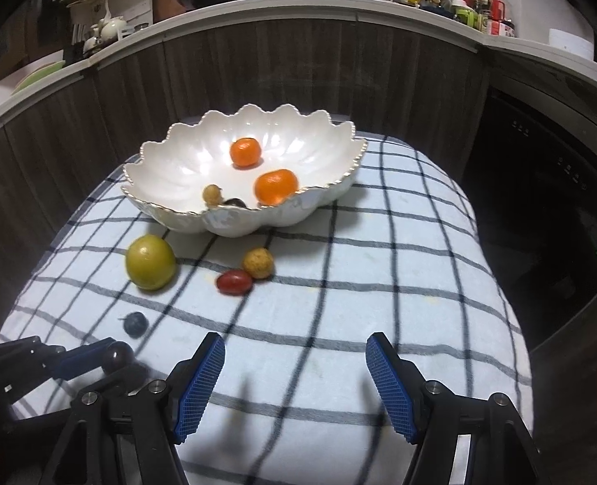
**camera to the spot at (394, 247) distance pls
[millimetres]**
233 millimetres.

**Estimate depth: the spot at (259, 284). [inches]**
8.2 inches.

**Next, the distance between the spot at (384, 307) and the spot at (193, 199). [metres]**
0.243 metres.

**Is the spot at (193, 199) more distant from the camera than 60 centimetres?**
No.

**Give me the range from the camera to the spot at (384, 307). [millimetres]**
186 millimetres.

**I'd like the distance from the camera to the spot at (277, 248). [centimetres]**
23.8 centimetres.

